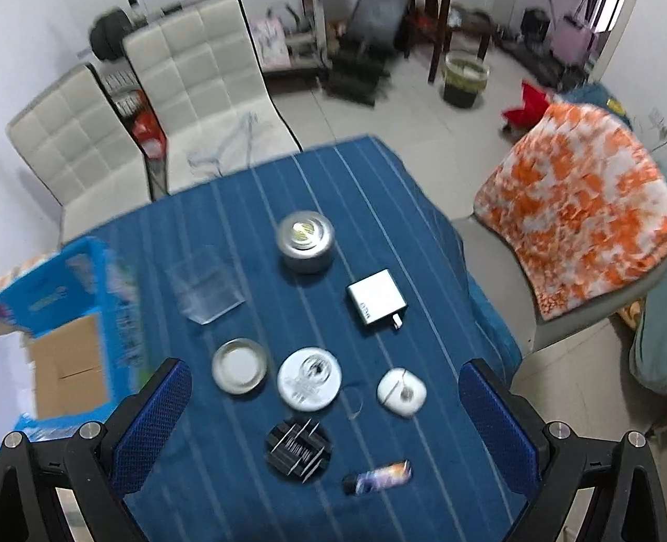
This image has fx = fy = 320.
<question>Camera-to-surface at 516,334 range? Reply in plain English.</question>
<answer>The depth is 648 millimeters.</answer>
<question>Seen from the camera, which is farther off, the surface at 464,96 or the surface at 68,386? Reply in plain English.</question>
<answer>It would be the surface at 464,96.</answer>
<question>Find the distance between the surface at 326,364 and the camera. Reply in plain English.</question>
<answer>Somewhere near 338 millimeters.</answer>
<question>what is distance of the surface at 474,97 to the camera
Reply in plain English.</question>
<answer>Close to 1471 millimeters.</answer>
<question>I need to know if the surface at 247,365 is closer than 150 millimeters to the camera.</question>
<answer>no</answer>
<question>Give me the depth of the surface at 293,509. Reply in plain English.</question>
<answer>Roughly 299 millimeters from the viewpoint.</answer>
